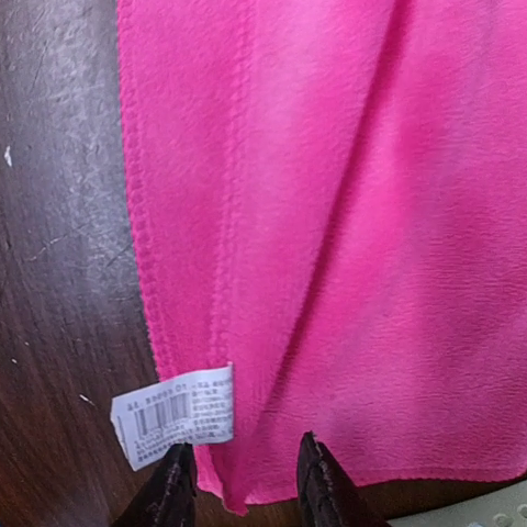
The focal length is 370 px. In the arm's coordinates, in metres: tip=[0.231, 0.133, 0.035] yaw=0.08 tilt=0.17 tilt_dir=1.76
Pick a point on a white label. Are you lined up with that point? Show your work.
White label: at (176, 415)
Going straight down, the gripper lands at: (248, 429)
Gap right in the picture ≈ -0.018 m
Gap up in the picture ≈ 0.014 m
Picture right, in the arm's axes = (cos(yaw), sin(yaw)) = (cos(0.08), sin(0.08)) = (0.997, 0.080)
Picture up, in the arm's axes = (-sin(yaw), cos(yaw)) = (-0.080, 0.997)
Move = gap right × picture right + gap up × picture up = -0.018 × (0.997, 0.080) + 0.014 × (-0.080, 0.997) = (-0.019, 0.013) m
New position = tip + move = (0.231, 0.133) + (-0.019, 0.013) = (0.212, 0.146) m
Length of the move = √((-0.019)² + 0.013²) = 0.023 m
Lined up (within 0.02 m)? 0.023 ≥ 0.02, so no
